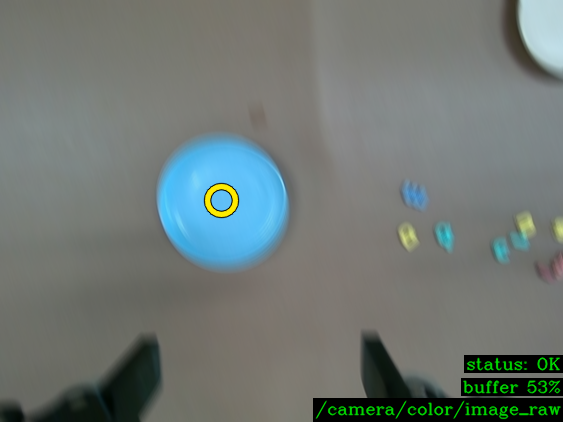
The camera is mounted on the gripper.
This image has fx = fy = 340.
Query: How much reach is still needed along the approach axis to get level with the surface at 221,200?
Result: 38.6 centimeters.
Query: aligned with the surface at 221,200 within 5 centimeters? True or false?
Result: False.
